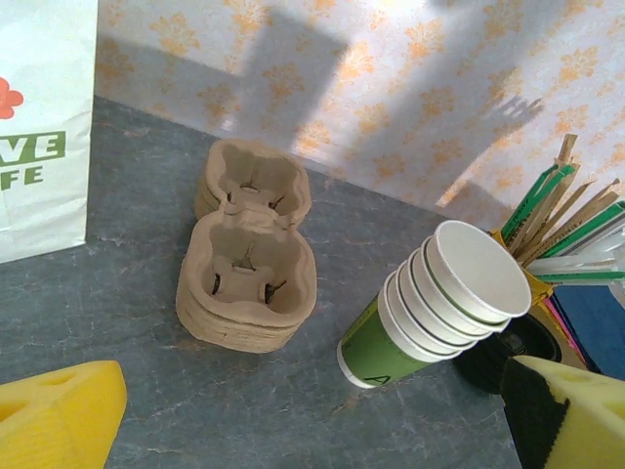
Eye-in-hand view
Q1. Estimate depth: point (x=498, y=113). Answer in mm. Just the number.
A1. 574

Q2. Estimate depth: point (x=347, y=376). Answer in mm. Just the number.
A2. 388

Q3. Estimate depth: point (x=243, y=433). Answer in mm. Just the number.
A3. 313

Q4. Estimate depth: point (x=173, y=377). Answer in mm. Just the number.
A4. 316

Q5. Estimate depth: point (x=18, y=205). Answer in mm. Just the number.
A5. 269

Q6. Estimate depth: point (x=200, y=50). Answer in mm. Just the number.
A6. 479

